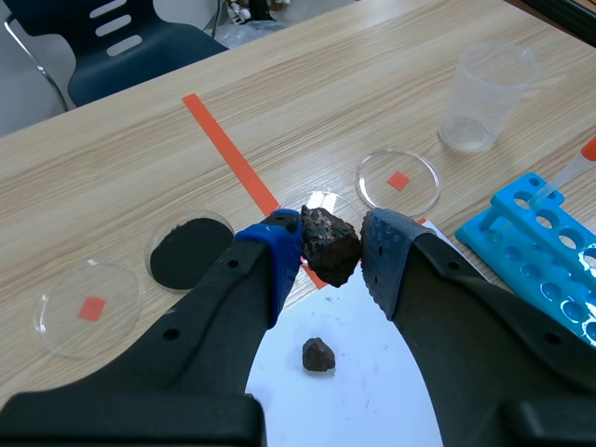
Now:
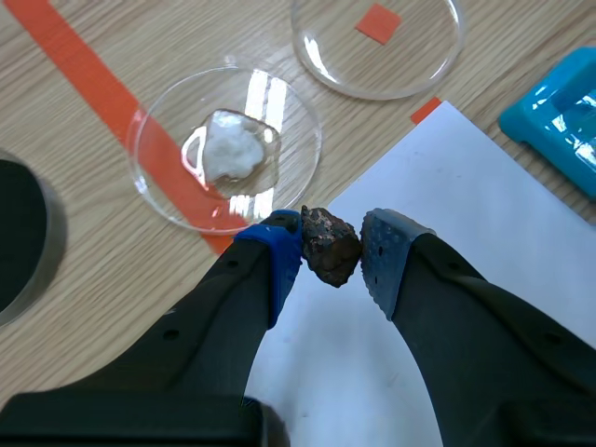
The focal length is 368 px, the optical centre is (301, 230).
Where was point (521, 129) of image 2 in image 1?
[464, 237]
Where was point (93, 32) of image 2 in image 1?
[259, 167]
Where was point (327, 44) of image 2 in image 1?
[371, 187]
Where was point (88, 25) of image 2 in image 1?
[257, 164]
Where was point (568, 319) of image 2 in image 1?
hidden
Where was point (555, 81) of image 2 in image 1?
[481, 217]
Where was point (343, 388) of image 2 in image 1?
[364, 345]
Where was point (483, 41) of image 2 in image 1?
[451, 195]
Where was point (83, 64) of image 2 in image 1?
[252, 181]
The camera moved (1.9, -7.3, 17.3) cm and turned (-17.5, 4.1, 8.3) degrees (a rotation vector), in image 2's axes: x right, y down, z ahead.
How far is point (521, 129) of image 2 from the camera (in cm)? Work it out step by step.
In image 1: (464, 237)
Lens distortion: small
Without the rotation = (464, 237) rotated by (17.5, -4.1, -8.3) degrees = (432, 101)
Shift in x = 432 - 521 = -89 px
Pixels from centre = 432 - 301 = 131 px
Depth = (focal length · move right - pixels from centre · move ahead) / shift = (368 · 1.9 - 131 · 17.3) / (-89) = (699.2 - 2266.3) / (-89) = -1567.1 / (-89) = 17.6 cm
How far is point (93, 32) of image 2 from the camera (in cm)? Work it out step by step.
In image 1: (259, 167)
Lens distortion: small
Without the rotation = (259, 167) rotated by (17.5, -4.1, -8.3) degrees = (207, 49)
Shift in x = 207 - 93 = 114 px
Pixels from centre = 207 - 301 = -94 px
Depth = (focal length · move right - pixels from centre · move ahead) / shift = (368 · 1.9 - (-94) · 17.3) / 114 = (699.2 - (-1626.2)) / 114 = 2325.4 / 114 = 20.4 cm
